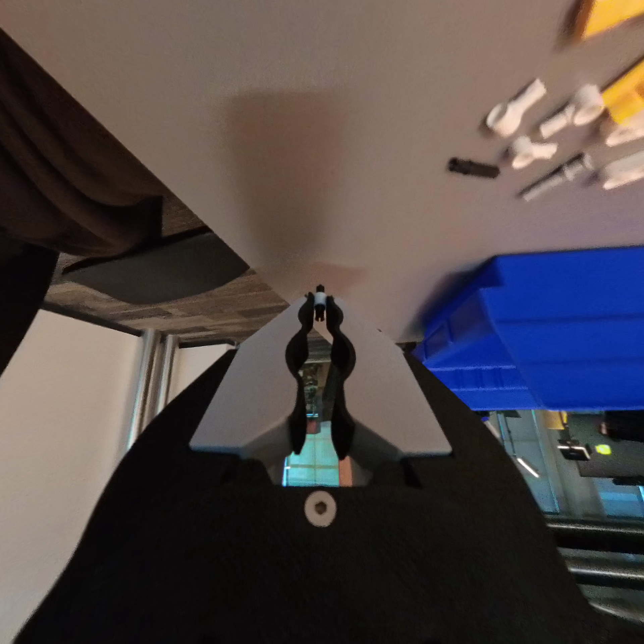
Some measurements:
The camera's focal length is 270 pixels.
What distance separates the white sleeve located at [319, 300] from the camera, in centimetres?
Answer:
14.0 cm
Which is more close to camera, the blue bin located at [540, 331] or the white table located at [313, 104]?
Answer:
The white table
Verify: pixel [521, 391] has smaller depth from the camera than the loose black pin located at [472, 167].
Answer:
No
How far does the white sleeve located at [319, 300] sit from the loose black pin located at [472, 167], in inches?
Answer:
3.5 in
